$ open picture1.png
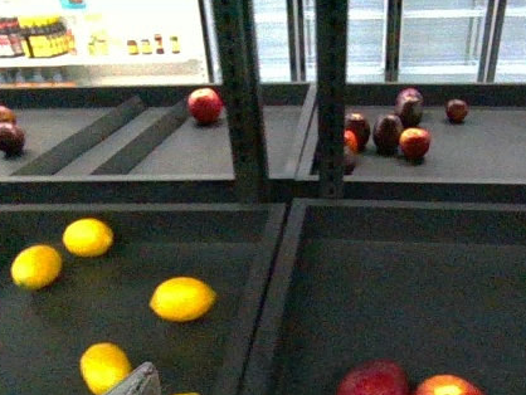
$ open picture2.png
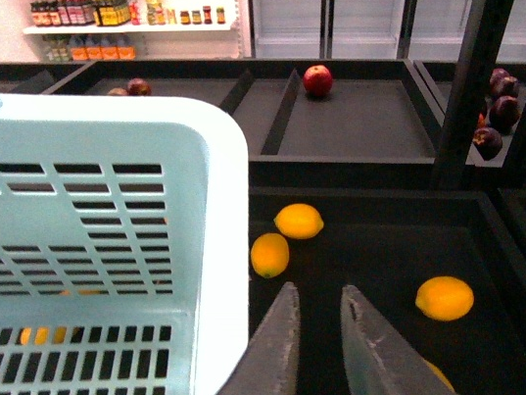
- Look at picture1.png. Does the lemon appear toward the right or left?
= left
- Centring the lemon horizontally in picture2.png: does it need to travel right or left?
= left
